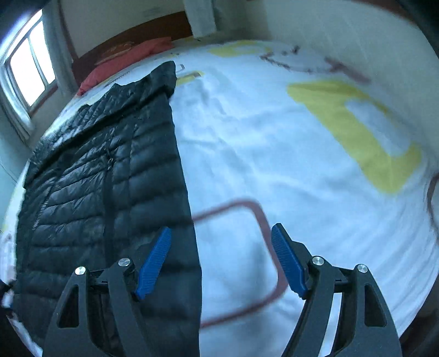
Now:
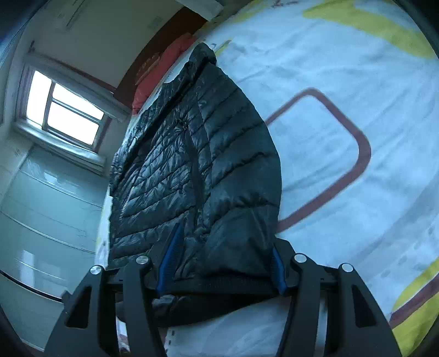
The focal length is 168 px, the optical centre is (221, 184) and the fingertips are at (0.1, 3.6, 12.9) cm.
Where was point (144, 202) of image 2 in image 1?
[54, 237]
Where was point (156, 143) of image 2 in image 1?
[78, 160]
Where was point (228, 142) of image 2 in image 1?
[150, 226]
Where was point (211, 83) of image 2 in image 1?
[154, 124]
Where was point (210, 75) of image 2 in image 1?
[158, 111]
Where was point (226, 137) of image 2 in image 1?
[149, 217]
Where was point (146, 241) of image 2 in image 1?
[55, 288]
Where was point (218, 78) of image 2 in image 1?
[164, 124]
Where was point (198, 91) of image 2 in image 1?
[138, 124]
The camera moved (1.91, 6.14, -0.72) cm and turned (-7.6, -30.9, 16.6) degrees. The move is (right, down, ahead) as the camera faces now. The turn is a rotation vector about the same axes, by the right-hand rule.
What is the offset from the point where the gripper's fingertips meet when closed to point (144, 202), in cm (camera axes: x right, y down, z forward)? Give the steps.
Same point in image 1: (54, 237)
Lens distortion: too large to triangulate
Estimated depth ≈ 21.9 cm
Right of the camera ≈ -10.8 cm
Down from the camera ≈ 2.4 cm
From the fingertips = (right, down, depth) - fingertips = (-10.8, 2.4, 21.9) - (0.1, 3.6, 12.9) = (-10.9, -1.2, 9.0) cm
Is that point where the fingertips would close? no
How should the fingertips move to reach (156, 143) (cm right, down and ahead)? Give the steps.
Same point in image 1: (78, 160)
Lens distortion: too large to triangulate
Estimated depth ≈ 31.0 cm
Right of the camera ≈ -12.9 cm
Down from the camera ≈ -8.3 cm
From the fingertips = (right, down, depth) - fingertips = (-12.9, -8.3, 31.0) - (0.1, 3.6, 12.9) = (-13.0, -11.9, 18.1) cm
Is that point where the fingertips would close? no
